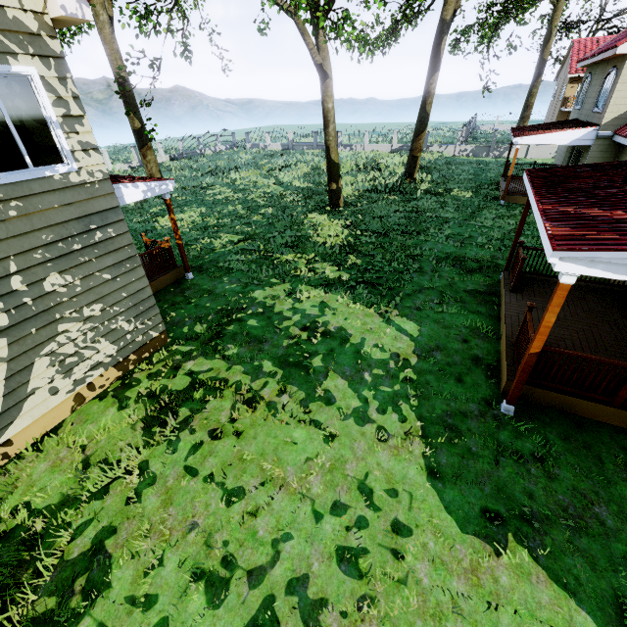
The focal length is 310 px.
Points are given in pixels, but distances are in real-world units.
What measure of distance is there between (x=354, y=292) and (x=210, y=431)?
576cm

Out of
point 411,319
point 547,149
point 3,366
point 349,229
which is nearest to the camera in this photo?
point 3,366

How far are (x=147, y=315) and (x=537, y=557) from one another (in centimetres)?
802

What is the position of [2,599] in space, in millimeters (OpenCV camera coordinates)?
(-3771, 3462, 3801)

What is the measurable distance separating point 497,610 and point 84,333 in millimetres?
7566

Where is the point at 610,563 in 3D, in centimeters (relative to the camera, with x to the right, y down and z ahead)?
(369, 311, 389)

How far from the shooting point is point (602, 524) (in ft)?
13.9

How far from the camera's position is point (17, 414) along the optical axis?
5332mm

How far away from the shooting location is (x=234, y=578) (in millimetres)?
3912

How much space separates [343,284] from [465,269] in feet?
14.2

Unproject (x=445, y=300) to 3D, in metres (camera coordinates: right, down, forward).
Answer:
(3.83, -0.38, 9.10)

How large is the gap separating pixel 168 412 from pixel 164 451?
0.66 m

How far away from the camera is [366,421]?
18.9 feet

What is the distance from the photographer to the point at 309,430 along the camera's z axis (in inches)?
222

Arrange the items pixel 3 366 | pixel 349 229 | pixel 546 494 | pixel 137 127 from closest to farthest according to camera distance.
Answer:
pixel 546 494, pixel 3 366, pixel 349 229, pixel 137 127

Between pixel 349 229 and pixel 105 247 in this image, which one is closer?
pixel 105 247

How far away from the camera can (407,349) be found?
24.2ft

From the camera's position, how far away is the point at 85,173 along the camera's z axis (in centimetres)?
549

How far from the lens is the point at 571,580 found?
377cm

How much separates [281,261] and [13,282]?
26.0ft

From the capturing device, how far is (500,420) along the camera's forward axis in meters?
5.66

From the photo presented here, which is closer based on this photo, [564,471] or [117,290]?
[564,471]

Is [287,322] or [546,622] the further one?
[287,322]
